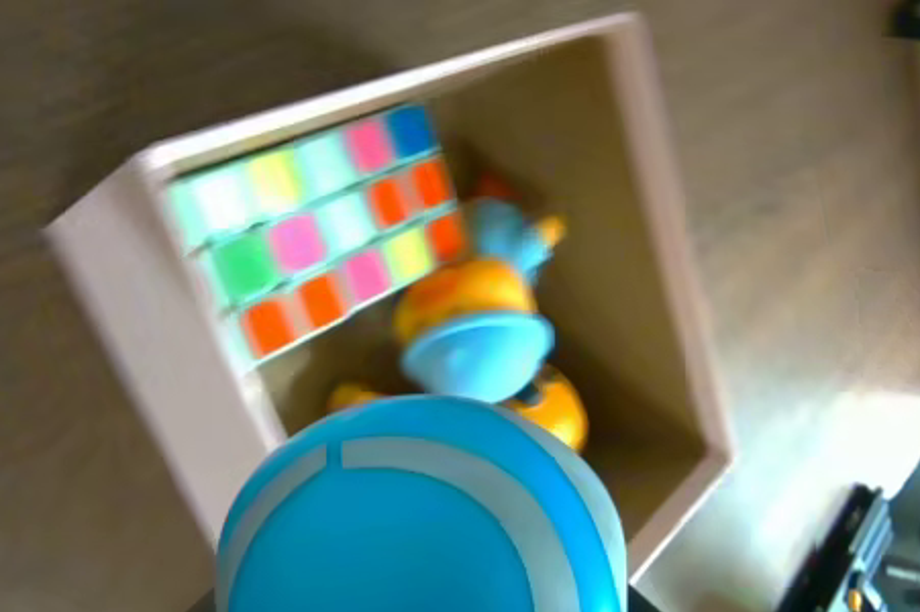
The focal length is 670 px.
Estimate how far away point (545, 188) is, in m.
0.285
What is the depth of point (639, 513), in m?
0.262
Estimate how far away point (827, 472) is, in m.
0.610
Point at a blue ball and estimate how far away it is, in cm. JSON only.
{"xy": [421, 598], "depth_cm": 6.6}
